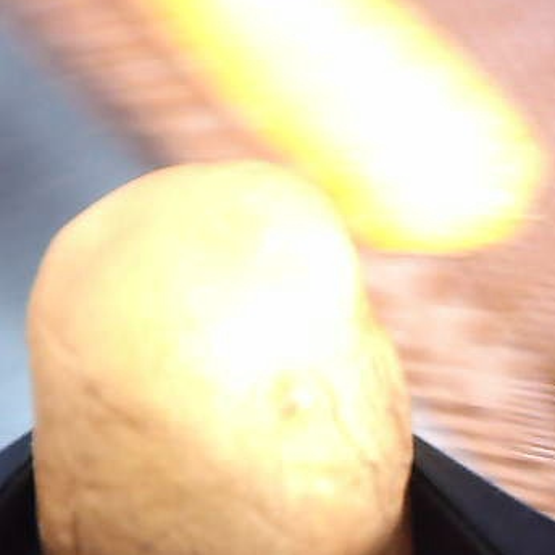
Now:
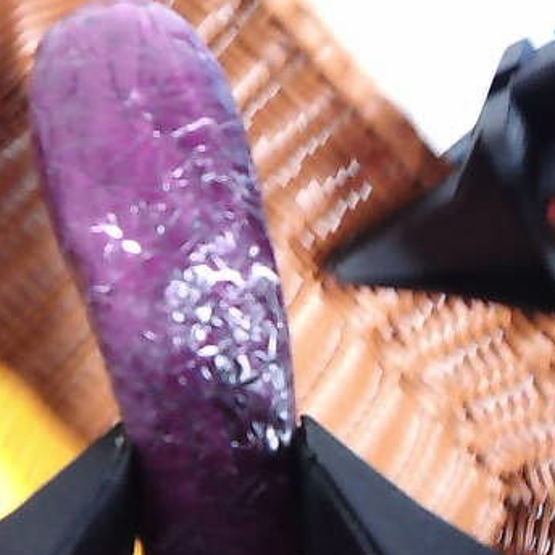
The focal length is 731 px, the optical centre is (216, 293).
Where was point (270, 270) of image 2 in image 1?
moved
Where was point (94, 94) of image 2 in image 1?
moved
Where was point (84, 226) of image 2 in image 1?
moved
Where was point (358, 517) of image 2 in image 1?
on the gripper
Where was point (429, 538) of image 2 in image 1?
on the gripper
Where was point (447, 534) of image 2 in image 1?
on the gripper
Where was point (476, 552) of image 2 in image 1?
on the gripper
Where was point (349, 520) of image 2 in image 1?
on the gripper
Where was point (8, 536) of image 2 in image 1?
on the gripper
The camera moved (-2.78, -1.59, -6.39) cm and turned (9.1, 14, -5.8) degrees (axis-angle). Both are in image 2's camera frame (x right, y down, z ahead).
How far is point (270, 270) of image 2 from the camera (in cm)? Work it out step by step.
Same point in image 1: it moved, so can't triangulate
Depth by eye ≈ 11.2 cm
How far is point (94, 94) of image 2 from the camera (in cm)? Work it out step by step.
Same point in image 1: it moved, so can't triangulate
Depth by eye ≈ 10.4 cm
